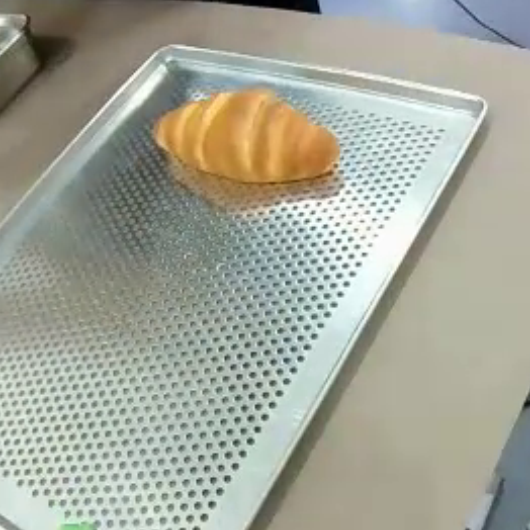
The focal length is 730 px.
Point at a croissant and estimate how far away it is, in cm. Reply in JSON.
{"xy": [247, 136], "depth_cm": 47.6}
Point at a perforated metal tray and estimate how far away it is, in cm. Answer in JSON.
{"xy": [126, 365], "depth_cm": 44.5}
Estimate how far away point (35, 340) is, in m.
0.473
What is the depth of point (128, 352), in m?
0.450
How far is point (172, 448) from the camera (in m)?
0.406
